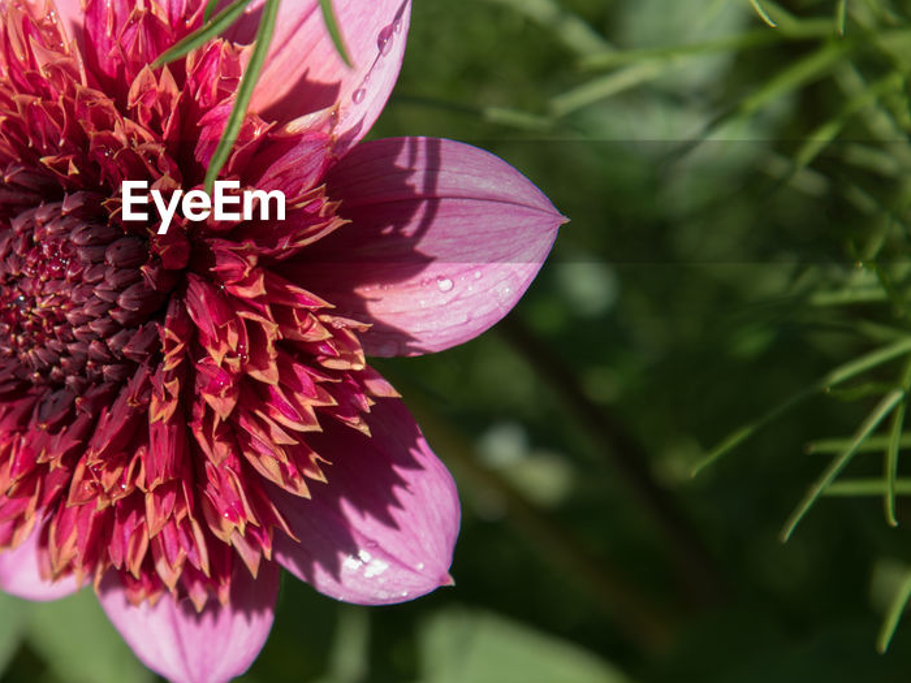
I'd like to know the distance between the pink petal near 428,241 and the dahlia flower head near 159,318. about 31 millimetres
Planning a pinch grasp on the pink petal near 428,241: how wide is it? about 22 millimetres
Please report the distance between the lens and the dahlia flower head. about 180 millimetres
